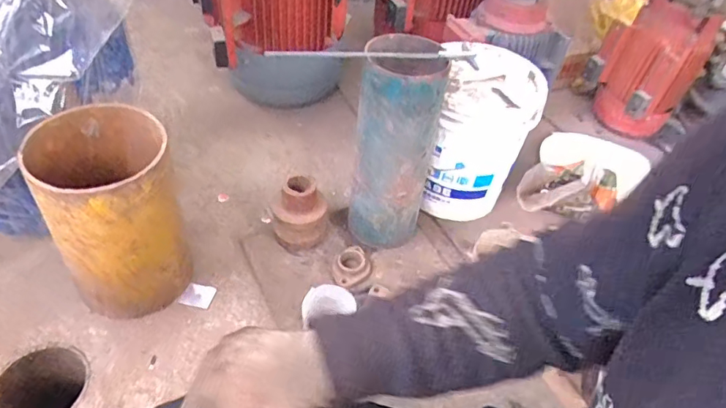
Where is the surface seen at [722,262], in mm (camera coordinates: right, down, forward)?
(167, 27, 245)

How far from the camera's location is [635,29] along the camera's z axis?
1.454 meters

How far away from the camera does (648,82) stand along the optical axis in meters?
1.510

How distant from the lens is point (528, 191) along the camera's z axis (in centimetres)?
129.6

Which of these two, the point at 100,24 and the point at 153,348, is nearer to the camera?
the point at 100,24

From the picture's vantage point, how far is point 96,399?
895mm

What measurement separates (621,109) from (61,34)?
1449 mm

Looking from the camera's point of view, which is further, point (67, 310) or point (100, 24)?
point (67, 310)

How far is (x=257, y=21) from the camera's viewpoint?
126.5cm

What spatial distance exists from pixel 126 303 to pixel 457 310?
2.386ft

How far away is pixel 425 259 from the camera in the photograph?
117.1 cm

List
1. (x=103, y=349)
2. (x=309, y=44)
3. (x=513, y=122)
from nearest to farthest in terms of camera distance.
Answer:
(x=103, y=349) → (x=513, y=122) → (x=309, y=44)

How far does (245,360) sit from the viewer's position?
0.425m

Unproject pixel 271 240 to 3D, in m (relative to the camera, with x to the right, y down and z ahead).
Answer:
(-0.195, 0.077, 1.120)

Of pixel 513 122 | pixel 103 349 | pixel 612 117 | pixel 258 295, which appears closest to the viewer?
pixel 103 349

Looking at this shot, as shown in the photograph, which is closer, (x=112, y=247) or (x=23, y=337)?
(x=112, y=247)

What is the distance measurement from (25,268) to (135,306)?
0.257 m

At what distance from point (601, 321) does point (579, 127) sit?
141.0cm

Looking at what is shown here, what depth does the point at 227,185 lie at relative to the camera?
124.4 cm

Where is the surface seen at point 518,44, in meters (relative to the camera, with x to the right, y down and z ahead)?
(0.372, -0.381, 1.264)

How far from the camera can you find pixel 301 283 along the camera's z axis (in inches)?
43.36

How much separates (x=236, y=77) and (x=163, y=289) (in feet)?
2.210

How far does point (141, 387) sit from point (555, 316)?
2.475 feet
